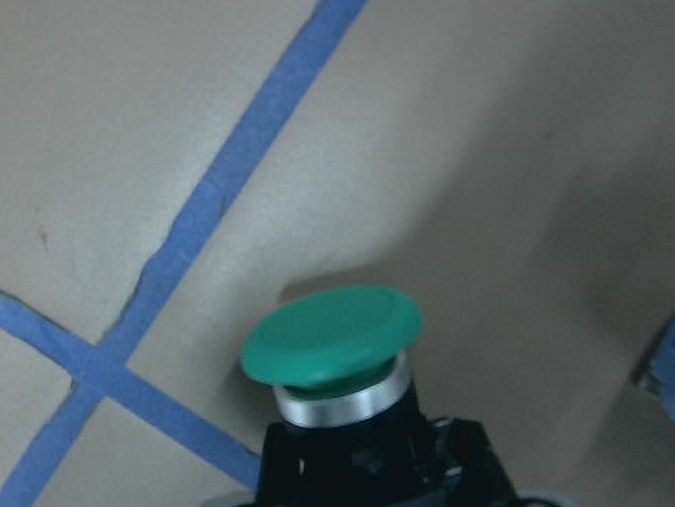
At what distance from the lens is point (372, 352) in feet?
0.45

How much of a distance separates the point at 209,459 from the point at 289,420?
1.74 inches

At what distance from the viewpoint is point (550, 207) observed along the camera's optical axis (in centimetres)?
15.9

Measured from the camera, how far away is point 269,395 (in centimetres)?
17.1

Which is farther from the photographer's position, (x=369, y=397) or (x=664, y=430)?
(x=664, y=430)

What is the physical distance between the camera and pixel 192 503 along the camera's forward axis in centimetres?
17.8

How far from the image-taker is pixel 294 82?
0.507ft

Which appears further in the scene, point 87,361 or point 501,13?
point 87,361

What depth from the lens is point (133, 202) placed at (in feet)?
0.53

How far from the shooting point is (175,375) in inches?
6.71

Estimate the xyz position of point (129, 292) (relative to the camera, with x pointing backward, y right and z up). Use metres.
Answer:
(-0.166, -0.054, -0.010)

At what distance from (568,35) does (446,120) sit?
0.112 feet

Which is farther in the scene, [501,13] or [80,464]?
[80,464]

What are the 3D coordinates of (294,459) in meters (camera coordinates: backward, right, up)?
(-0.141, -0.009, -0.045)

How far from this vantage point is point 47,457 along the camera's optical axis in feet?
0.58

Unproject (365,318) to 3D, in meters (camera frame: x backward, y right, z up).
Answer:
(-0.145, 0.006, -0.015)

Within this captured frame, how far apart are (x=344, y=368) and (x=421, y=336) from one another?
36 mm

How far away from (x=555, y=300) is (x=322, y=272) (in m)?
0.06

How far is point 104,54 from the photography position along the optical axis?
155mm

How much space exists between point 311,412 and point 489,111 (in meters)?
0.08

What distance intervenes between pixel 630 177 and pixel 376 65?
0.221 ft
